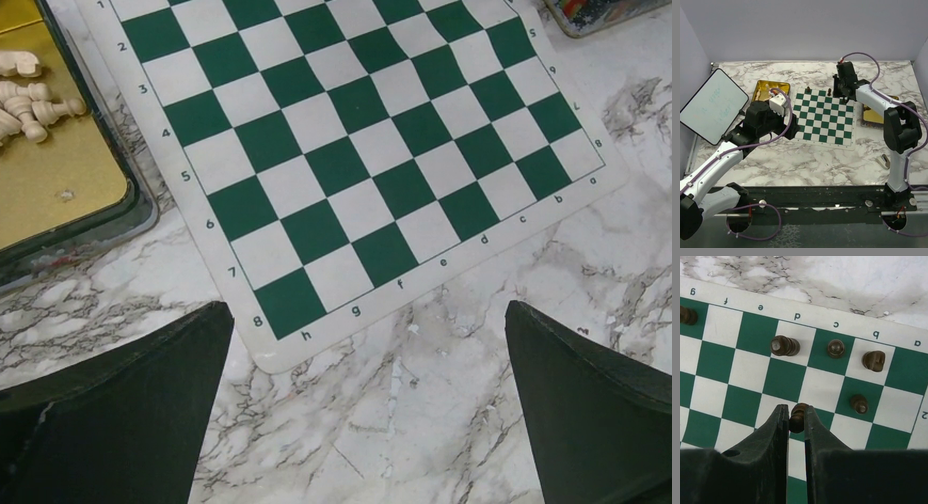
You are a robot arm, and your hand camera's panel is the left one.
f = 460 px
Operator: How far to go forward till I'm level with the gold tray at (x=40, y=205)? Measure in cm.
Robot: 13.3 centimeters
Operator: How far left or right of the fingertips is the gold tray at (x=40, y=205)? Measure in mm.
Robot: Left: 217 millimeters
